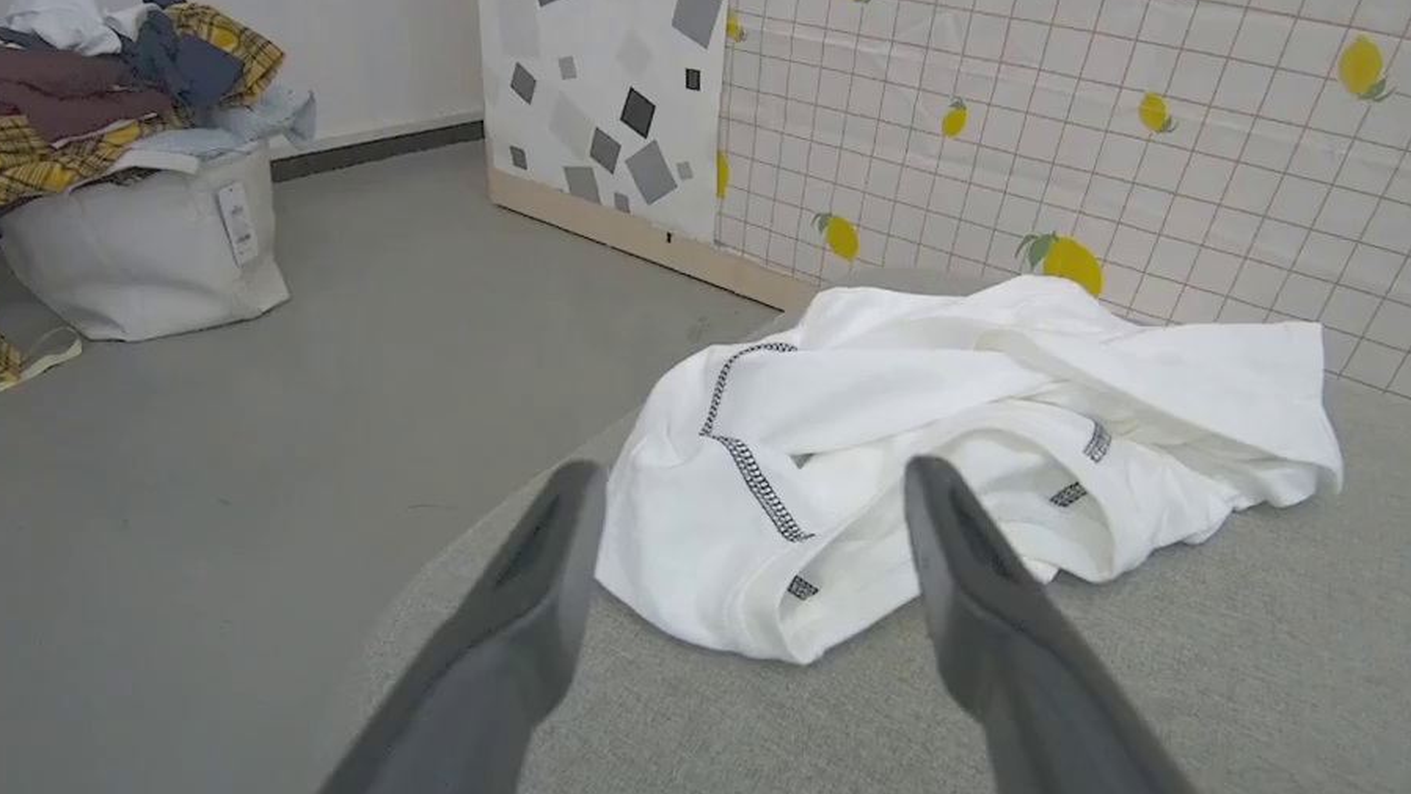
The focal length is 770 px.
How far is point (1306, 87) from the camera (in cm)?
79.4
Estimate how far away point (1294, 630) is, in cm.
28.3
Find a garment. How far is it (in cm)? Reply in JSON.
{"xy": [1121, 427], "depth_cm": 33.6}
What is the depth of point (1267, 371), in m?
0.361
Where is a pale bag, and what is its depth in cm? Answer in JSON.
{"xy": [145, 258], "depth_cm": 101.2}
